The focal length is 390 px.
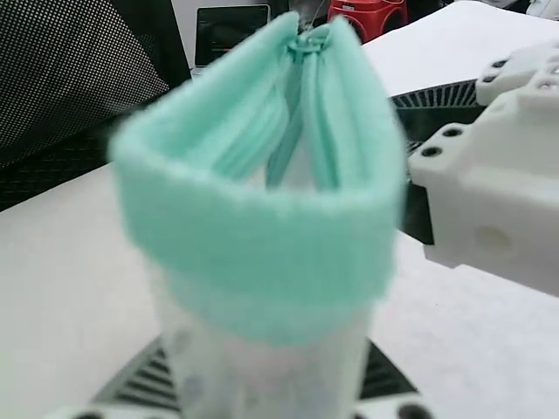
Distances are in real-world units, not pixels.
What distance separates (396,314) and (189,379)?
16.4cm

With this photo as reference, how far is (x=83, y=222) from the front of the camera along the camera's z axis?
35.9cm

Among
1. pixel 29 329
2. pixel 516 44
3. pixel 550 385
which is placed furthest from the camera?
pixel 516 44

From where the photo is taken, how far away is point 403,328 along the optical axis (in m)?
0.243

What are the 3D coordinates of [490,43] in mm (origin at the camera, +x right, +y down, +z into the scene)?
(260, -207, 490)

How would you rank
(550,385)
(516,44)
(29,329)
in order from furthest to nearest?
1. (516,44)
2. (29,329)
3. (550,385)

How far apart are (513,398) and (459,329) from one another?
44 mm

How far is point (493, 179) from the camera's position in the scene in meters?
0.096

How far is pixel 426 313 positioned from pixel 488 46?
39.2 centimetres

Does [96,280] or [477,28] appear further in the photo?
[477,28]

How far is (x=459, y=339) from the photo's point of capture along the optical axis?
0.764ft

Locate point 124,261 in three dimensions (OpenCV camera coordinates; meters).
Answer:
(-0.127, 0.042, 0.320)

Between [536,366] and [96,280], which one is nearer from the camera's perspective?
[536,366]

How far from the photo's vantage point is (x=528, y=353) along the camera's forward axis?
22.1 cm

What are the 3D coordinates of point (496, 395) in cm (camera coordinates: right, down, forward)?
(11.4, 9.8, 20.8)

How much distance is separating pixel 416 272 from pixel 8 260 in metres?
0.332

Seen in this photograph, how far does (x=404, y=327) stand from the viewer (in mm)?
243

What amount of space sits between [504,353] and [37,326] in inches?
12.21

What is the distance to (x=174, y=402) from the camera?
0.114 m

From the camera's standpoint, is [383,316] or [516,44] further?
[516,44]

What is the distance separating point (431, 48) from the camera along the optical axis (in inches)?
19.79

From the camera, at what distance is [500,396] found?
0.680 feet

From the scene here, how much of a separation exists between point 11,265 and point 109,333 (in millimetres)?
127
